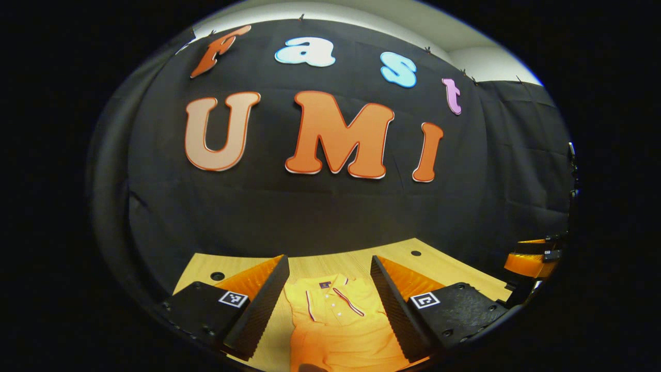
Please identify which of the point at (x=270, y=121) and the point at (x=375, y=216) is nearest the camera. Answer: Of the point at (x=270, y=121) and the point at (x=375, y=216), the one in front from the camera's view is the point at (x=270, y=121).
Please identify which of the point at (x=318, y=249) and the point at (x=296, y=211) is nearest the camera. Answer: Of the point at (x=318, y=249) and the point at (x=296, y=211), the one in front from the camera's view is the point at (x=296, y=211).
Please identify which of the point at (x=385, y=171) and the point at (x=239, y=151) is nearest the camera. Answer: Of the point at (x=385, y=171) and the point at (x=239, y=151), the one in front from the camera's view is the point at (x=239, y=151).
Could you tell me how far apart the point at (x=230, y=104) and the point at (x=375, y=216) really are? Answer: The distance from the point at (x=230, y=104) to the point at (x=375, y=216) is 74.8 centimeters.
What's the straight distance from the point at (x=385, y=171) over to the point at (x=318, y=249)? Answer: Measured point to point, the point at (x=385, y=171) and the point at (x=318, y=249) are 46.6 centimeters apart.
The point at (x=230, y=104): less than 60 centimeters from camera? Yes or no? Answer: Yes.
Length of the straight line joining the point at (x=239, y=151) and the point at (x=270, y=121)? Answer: The real-world distance between the point at (x=239, y=151) and the point at (x=270, y=121) is approximately 14.1 centimeters.
